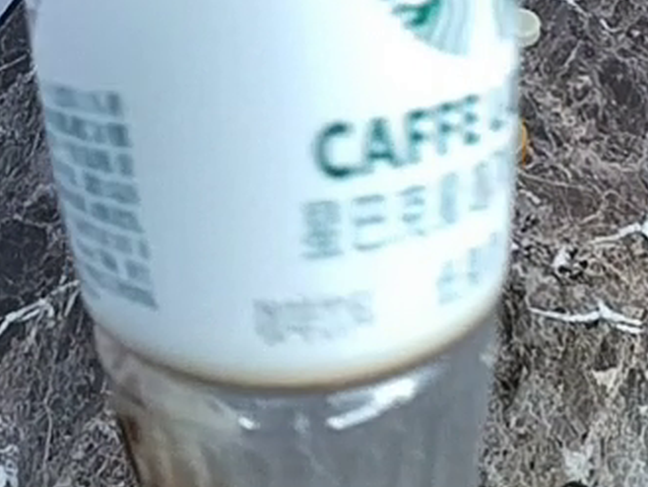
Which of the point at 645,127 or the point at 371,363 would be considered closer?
the point at 371,363

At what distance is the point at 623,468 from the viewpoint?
1.134 ft

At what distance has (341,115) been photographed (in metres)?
0.055

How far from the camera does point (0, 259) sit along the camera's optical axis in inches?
18.35

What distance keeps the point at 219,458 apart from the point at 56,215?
0.446 meters

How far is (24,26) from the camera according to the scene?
0.576 metres

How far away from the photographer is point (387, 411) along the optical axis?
70 millimetres

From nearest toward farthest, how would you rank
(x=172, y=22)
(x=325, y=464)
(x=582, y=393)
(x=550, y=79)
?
(x=172, y=22)
(x=325, y=464)
(x=582, y=393)
(x=550, y=79)

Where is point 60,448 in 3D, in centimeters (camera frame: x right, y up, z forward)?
(-16.6, -13.4, 39.7)

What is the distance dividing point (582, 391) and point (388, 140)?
0.357 metres

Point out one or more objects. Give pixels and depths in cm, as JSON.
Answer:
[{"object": "bottle", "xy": [266, 91], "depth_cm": 5.3}]

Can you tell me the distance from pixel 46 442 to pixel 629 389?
0.359 m

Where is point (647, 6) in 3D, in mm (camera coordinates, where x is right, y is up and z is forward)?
(264, 184, 480)

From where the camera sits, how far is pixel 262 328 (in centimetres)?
6.3

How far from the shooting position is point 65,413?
16.08 inches

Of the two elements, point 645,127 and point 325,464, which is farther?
point 645,127

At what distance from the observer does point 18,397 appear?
416 mm

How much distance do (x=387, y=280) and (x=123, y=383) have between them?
0.035m
